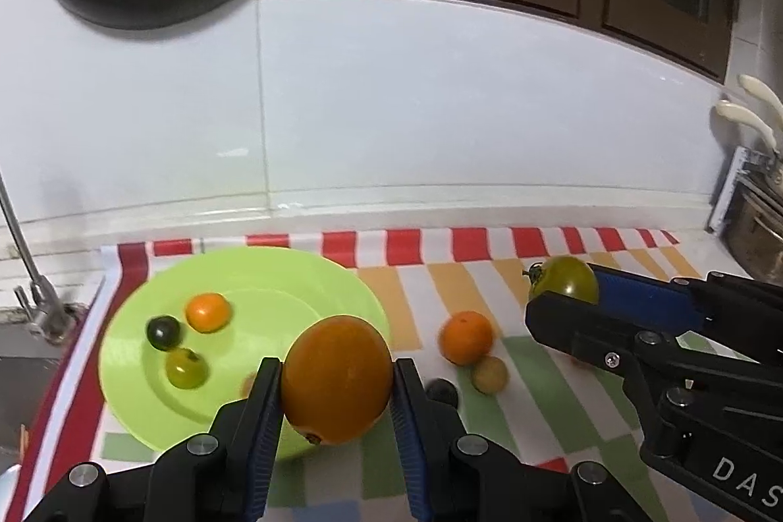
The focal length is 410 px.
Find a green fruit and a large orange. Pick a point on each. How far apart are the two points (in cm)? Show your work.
Green fruit: at (185, 368), depth ≈ 25.1 cm
Large orange: at (338, 381), depth ≈ 9.8 cm
Offset in the image plane ≈ 10.9 cm
Depth offset = 25.1 - 9.8 = 15.3 cm
Straight-line distance = √(offset in the image plane² + depth offset²) = √(10.9² + 15.3²) = 18.8 cm
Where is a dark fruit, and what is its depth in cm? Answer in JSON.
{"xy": [162, 331], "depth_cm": 28.0}
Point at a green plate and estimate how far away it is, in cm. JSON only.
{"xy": [335, 281], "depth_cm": 34.1}
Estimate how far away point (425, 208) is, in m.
0.40
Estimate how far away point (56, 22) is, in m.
0.24
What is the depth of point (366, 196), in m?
0.40
